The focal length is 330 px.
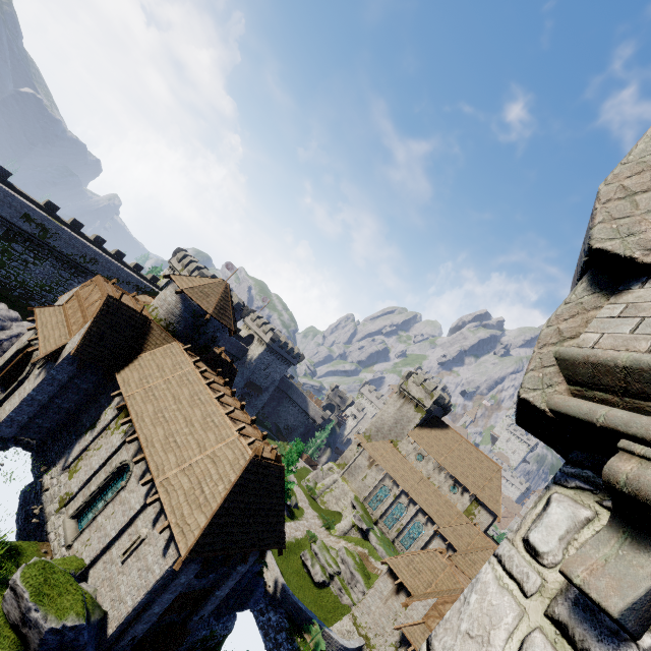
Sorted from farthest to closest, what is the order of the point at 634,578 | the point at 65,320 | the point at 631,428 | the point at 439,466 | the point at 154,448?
the point at 439,466 > the point at 65,320 > the point at 154,448 > the point at 631,428 > the point at 634,578

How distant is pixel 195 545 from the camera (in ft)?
40.5

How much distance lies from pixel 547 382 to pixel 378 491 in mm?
50321

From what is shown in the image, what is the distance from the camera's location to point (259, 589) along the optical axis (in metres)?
19.1

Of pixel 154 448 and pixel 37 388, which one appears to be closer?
pixel 154 448

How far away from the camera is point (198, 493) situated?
13.7 meters

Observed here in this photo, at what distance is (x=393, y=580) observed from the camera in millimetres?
26453

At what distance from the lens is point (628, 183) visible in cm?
277

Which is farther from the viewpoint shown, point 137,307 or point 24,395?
point 137,307

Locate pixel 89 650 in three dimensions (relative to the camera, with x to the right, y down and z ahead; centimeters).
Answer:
(-831, 1142, 1144)

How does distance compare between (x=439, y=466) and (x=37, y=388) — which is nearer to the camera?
(x=37, y=388)

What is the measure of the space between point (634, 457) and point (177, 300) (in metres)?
23.5

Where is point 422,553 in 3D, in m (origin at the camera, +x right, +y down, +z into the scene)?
(8.13, 19.11, 27.23)

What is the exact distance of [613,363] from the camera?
7.00 ft

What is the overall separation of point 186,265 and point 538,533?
5412cm

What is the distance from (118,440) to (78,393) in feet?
16.2

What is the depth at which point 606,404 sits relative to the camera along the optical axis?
85.6 inches

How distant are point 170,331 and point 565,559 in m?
23.1

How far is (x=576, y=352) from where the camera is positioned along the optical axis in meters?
2.42

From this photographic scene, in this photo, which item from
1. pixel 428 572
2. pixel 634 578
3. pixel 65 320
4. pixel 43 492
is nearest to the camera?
pixel 634 578

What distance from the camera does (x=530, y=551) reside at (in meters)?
2.23

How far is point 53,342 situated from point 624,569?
23.4m

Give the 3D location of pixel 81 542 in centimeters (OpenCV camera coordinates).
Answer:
(-1118, 997, 1494)
